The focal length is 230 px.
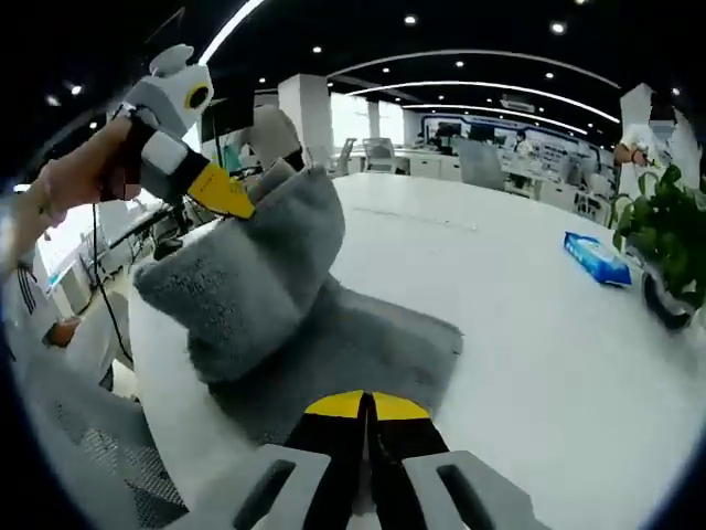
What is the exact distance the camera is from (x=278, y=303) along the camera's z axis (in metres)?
0.160

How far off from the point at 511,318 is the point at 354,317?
173mm

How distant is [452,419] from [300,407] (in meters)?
0.113

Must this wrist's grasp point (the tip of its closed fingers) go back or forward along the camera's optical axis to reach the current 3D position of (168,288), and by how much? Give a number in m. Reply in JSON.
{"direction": "back", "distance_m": 0.027}

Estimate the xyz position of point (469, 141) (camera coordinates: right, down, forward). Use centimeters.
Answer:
(78.1, -101.3, 134.1)

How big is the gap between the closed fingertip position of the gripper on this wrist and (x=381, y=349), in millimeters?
73

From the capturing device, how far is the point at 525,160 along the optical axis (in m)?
2.173

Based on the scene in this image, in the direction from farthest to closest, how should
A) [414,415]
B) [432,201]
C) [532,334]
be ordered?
[432,201] → [532,334] → [414,415]

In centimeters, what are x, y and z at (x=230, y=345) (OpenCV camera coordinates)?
(-9.1, 4.4, 13.7)

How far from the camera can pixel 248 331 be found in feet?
0.472

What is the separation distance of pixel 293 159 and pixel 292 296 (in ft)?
6.844

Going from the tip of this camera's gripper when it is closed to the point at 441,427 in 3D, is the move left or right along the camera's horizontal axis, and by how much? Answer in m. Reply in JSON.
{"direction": "right", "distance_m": 0.044}

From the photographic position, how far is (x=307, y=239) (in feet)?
0.552

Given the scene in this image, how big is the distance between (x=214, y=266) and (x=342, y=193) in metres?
0.693

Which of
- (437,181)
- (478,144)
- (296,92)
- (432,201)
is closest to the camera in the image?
(432,201)

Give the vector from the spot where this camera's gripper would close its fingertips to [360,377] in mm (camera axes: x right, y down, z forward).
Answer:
(-13, 22, 49)

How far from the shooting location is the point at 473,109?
14.284ft

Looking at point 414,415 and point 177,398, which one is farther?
point 177,398

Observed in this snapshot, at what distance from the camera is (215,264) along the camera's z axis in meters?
0.122

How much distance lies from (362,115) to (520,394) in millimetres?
6082

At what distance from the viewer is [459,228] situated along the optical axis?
1.453 ft

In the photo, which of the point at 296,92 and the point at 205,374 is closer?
the point at 205,374

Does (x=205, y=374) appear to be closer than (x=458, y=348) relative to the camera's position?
Yes

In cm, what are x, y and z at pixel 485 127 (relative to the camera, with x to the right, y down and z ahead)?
(289.1, -358.8, 398.5)

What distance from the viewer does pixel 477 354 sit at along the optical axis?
0.603 feet

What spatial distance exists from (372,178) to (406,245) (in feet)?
2.506

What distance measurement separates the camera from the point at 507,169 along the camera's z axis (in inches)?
82.05
